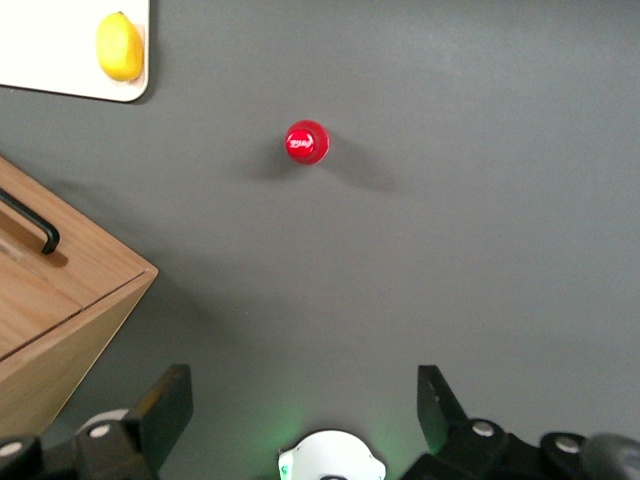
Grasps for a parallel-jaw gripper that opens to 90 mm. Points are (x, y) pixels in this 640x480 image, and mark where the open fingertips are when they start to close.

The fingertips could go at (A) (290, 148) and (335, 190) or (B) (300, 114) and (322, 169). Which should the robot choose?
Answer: B

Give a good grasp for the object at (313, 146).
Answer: [[293, 115], [315, 171]]

